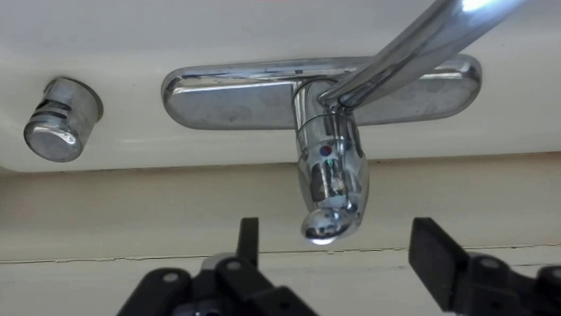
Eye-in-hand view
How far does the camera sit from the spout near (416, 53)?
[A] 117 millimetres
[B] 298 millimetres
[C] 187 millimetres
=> C
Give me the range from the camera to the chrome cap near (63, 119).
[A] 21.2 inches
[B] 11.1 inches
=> B
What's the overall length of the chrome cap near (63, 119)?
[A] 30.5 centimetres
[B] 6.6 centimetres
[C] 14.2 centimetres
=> B
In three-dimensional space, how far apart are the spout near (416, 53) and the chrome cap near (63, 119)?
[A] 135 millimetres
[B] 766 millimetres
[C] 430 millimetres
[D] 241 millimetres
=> D
